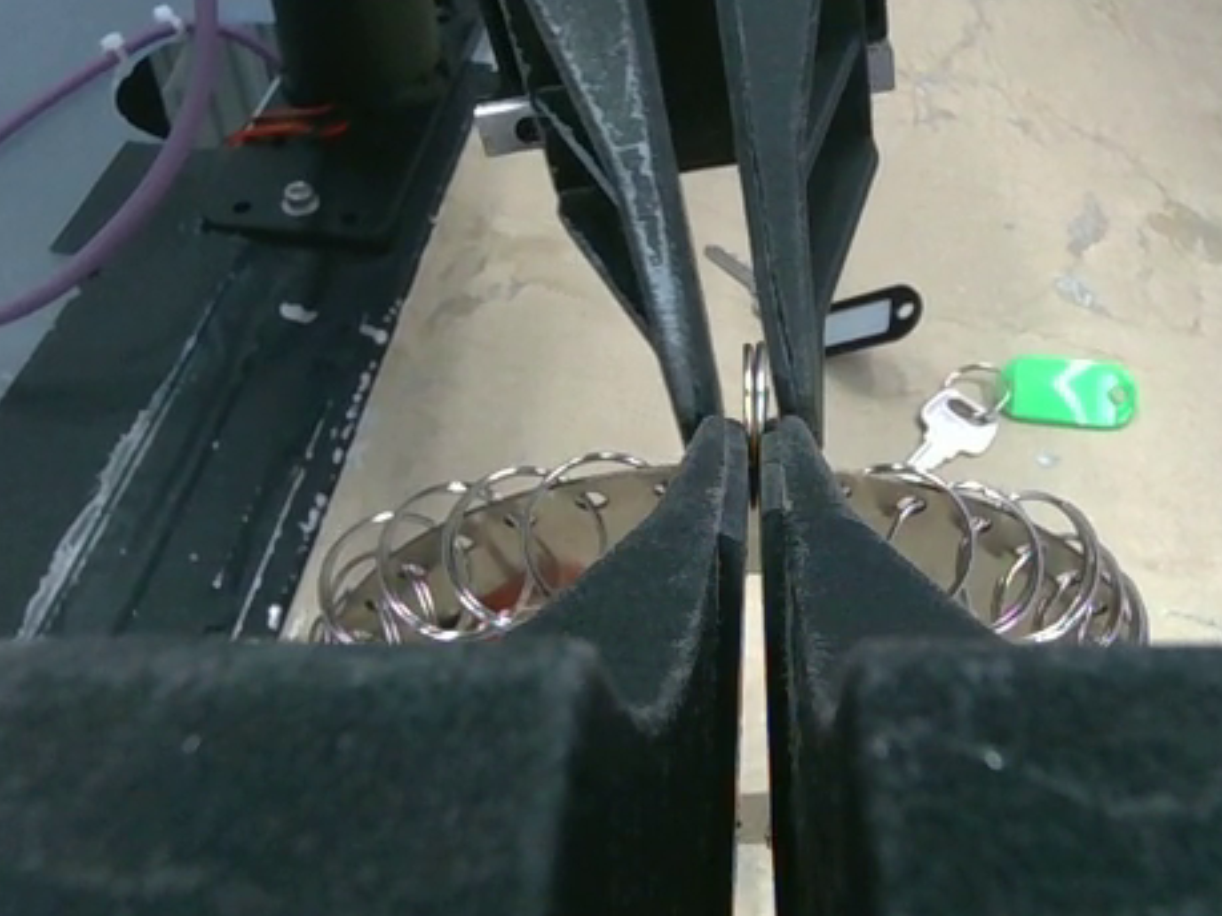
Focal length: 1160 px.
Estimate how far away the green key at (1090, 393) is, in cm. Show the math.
True span ≈ 4.7 cm
Endpoints: (1006, 388), (1139, 397)
Apparent span = √((1139 - 1006)² + (397 - 388)²) = 133 px
Depth = focal length × true span / apparent span = 1160 × 4.7 / 133 = 41.0 cm
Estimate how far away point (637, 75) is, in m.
0.159
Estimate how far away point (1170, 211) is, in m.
0.482
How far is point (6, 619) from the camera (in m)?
0.309
